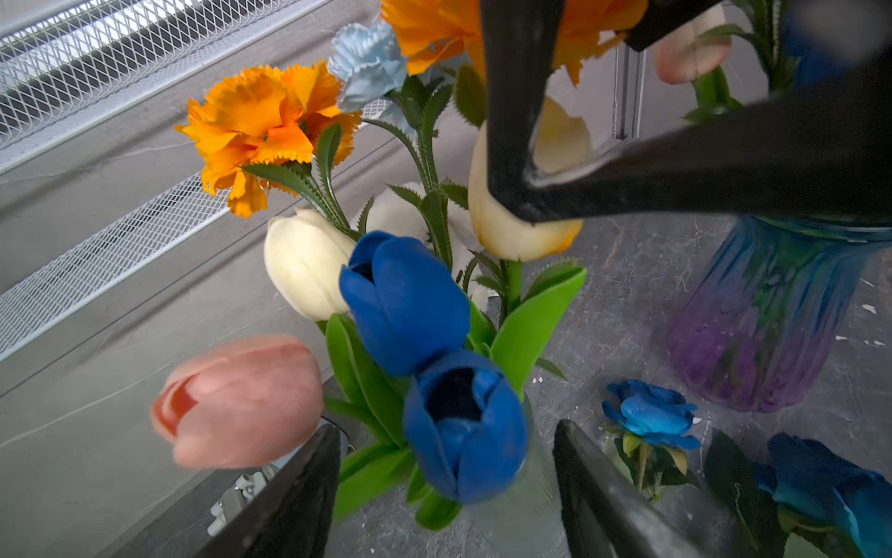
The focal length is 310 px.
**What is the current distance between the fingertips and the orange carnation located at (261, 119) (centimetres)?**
14.0 centimetres

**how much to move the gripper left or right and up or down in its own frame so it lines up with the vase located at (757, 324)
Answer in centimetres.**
Right: 23.4 centimetres, down: 5.3 centimetres

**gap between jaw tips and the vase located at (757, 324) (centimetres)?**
27.2 centimetres

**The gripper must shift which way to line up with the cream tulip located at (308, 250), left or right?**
Left

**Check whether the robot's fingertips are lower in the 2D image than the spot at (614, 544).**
No

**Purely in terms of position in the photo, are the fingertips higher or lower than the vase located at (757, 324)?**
Lower

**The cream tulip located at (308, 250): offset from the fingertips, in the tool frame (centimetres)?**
Left: 5.4 centimetres, up: 3.8 centimetres, forward: 5.1 centimetres

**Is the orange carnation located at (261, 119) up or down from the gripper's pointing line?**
Up

